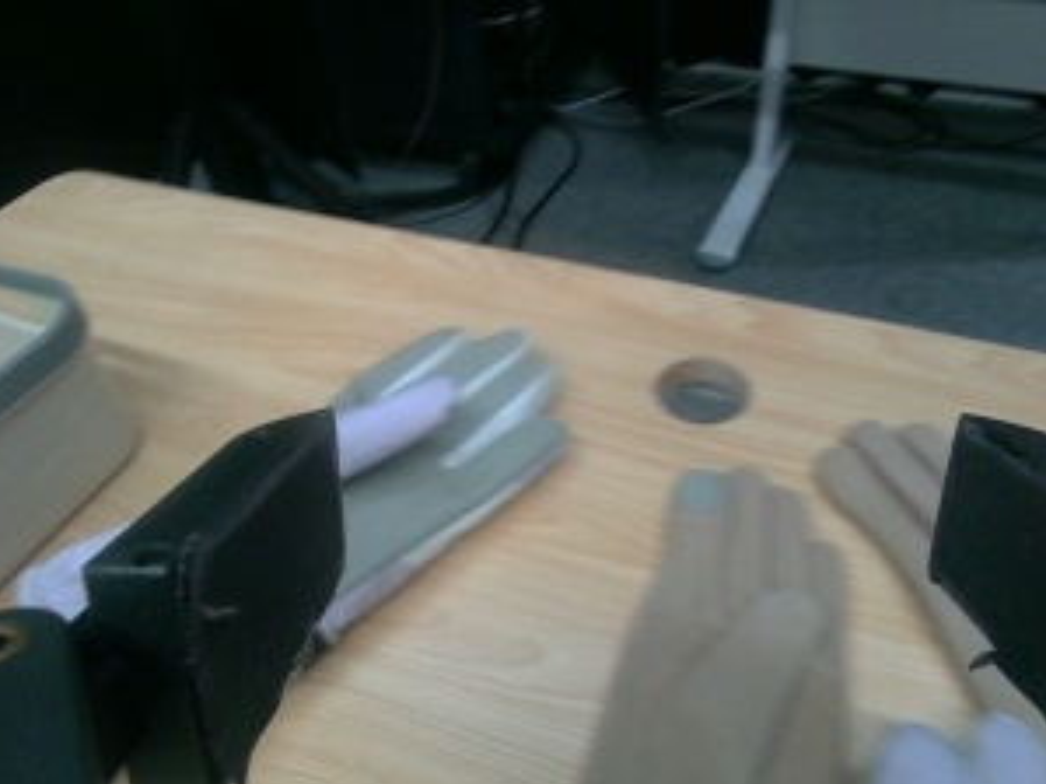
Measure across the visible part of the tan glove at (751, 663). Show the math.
Physical size: about 8.3 cm
Edge pixels: (622, 650), (844, 673)
Apparent size = sqrt((844 - 622)^2 + (673 - 650)^2) = 223 px
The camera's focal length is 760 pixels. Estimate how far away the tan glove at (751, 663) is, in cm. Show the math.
Distance = focal length * physical size / apparent size = 760 * 8.3 / 223 = 28.3 cm
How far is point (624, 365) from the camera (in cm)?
41.4
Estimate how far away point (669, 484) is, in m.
0.359
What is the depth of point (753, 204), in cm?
153.0
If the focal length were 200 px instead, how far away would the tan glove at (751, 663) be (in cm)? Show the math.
Distance = focal length * physical size / apparent size = 200 * 8.3 / 223 = 7.4 cm
